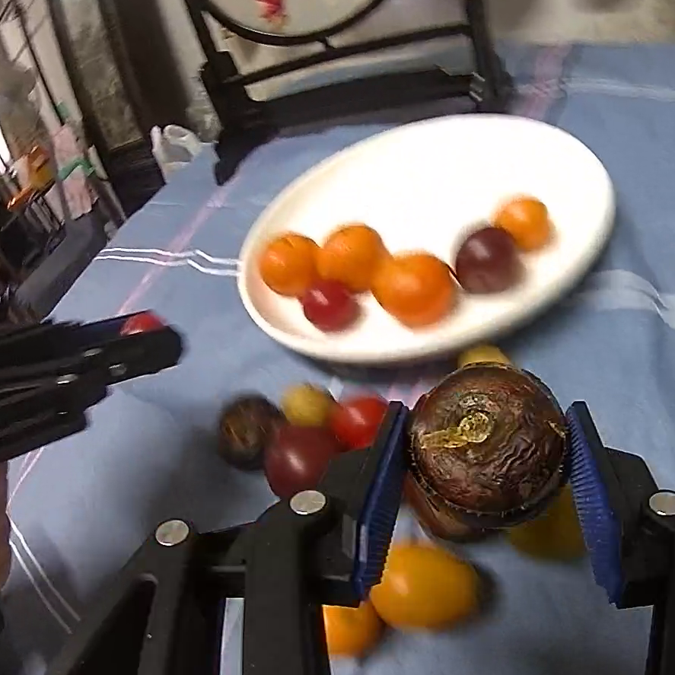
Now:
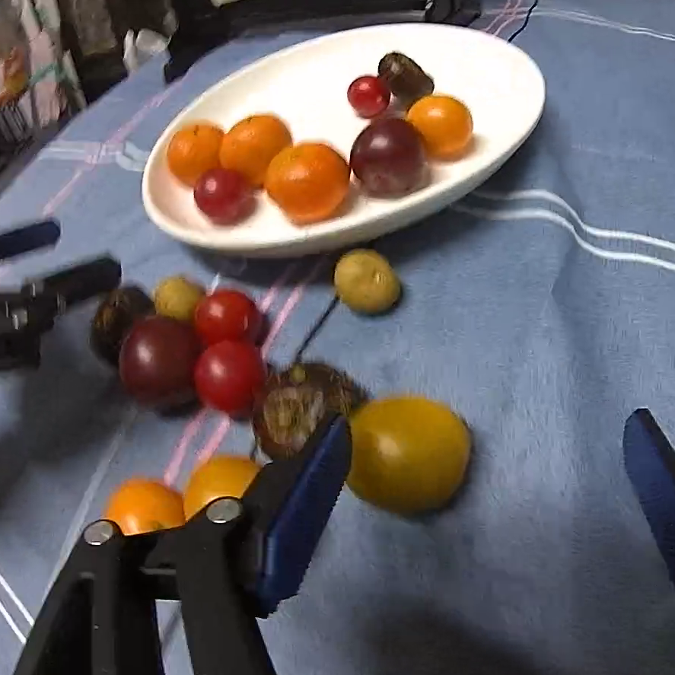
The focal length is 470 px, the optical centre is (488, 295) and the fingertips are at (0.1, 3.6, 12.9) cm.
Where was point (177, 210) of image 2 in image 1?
[286, 321]
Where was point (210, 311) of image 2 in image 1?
[353, 419]
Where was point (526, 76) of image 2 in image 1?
[587, 164]
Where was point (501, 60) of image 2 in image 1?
[562, 150]
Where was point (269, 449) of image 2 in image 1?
[435, 532]
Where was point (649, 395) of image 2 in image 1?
out of view
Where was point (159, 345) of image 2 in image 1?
[305, 452]
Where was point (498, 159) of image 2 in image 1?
[586, 252]
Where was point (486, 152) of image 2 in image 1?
[566, 242]
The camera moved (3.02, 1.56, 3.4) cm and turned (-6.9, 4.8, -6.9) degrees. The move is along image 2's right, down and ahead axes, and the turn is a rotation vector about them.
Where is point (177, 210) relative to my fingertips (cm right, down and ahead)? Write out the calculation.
Match in image 1: (286, 321)
Lens distortion: too large to triangulate
Depth ~ 22.4 cm
Right of the camera ~ -17.9 cm
Down from the camera ~ -4.9 cm
Offset = (right, down, depth) - fingertips = (-17.9, -4.9, 22.4) - (0.1, 3.6, 12.9) = (-18.0, -8.5, 9.5) cm
Between the fingers? no
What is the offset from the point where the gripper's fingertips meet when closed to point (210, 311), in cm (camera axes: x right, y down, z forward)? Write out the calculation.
Match in image 1: (353, 419)
Lens distortion: too large to triangulate
Depth ~ 17.2 cm
Right of the camera ~ -11.7 cm
Down from the camera ~ 0.7 cm
Offset = (right, down, depth) - fingertips = (-11.7, 0.7, 17.2) - (0.1, 3.6, 12.9) = (-11.8, -2.9, 4.3) cm
Between the fingers? no
